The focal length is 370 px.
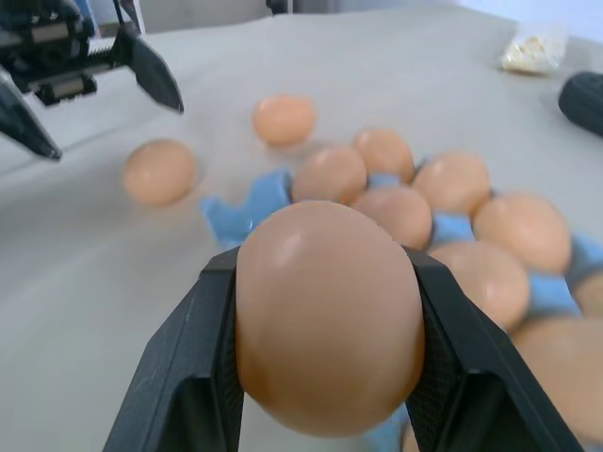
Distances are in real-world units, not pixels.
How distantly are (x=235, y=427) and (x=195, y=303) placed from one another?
2.3 cm

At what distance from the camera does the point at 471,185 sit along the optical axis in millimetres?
192

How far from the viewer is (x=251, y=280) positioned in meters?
0.07

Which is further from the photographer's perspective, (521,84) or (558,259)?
(521,84)

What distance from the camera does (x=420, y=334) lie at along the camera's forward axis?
0.218 ft

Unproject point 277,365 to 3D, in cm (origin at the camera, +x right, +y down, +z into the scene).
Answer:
(-0.3, 2.4, 6.3)

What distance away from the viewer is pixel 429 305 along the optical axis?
0.07m

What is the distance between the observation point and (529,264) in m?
0.16

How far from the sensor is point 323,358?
6.2cm

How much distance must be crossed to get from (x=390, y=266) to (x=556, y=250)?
131mm

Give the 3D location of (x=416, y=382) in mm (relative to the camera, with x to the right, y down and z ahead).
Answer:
(22, 29, 69)

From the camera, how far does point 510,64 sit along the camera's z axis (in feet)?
1.45

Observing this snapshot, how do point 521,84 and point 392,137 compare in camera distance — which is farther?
point 521,84

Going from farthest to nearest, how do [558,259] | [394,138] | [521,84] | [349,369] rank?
[521,84]
[394,138]
[558,259]
[349,369]

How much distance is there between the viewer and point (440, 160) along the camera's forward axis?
0.20 m

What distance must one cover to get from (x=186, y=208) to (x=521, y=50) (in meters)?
0.43

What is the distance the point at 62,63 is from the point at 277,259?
9.40 inches

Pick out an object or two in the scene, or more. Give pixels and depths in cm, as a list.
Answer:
- smooth oval egg [327,316]: 6.2 cm
